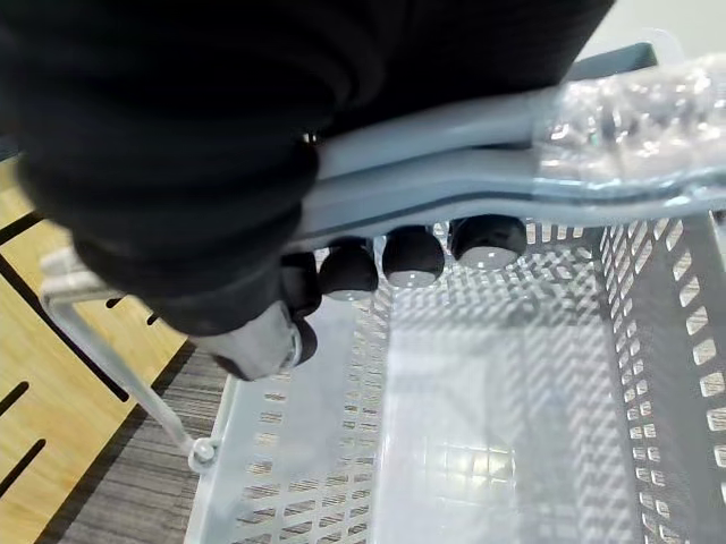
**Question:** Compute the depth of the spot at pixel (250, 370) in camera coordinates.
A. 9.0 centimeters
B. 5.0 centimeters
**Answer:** A

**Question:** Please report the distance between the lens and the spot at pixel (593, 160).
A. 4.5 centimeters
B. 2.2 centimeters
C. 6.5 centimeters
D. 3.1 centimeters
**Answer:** C

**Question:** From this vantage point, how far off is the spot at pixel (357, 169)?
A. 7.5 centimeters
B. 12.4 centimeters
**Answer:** A

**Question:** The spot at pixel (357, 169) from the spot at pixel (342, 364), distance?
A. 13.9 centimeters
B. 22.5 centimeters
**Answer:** B

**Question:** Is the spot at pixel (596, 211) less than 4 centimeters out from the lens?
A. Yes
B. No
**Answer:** B

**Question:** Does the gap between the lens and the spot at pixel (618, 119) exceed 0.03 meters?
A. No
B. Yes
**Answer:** B

